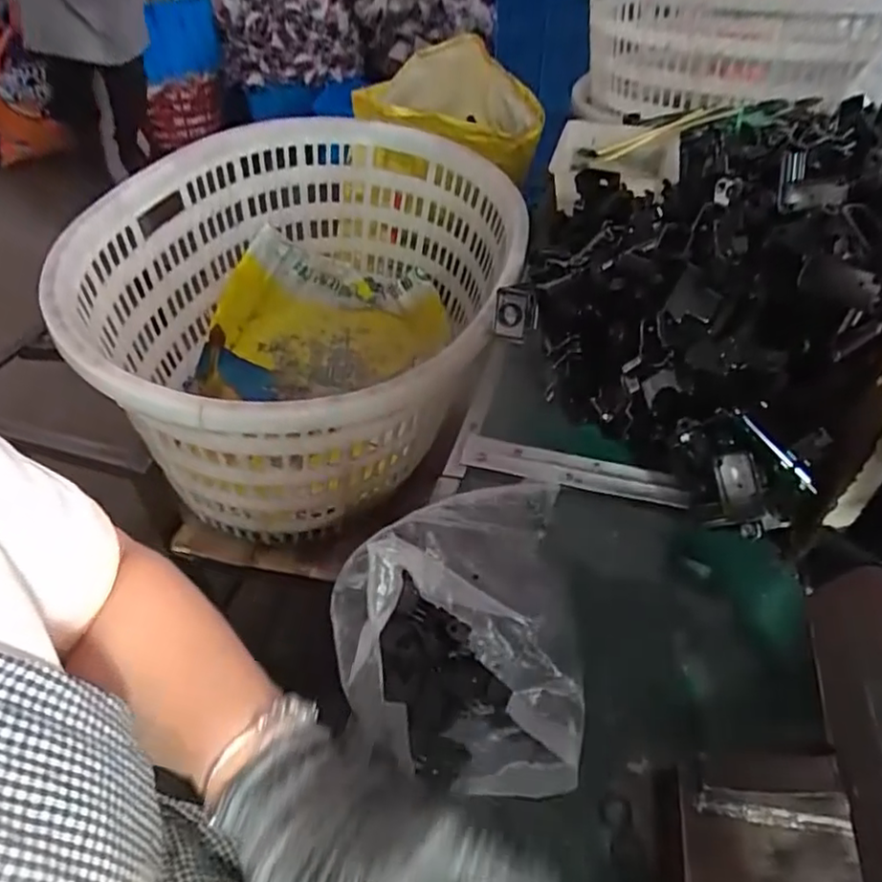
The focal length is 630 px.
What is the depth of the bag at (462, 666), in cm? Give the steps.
Endpoints: (474, 489), (472, 796)
Actual size ≈ 19.4 cm
Apparent size = √((474 - 472)² + (796 - 489)²) = 307 px
Depth = focal length × actual size / apparent size = 630 × 19.4 / 307 = 39.8 cm
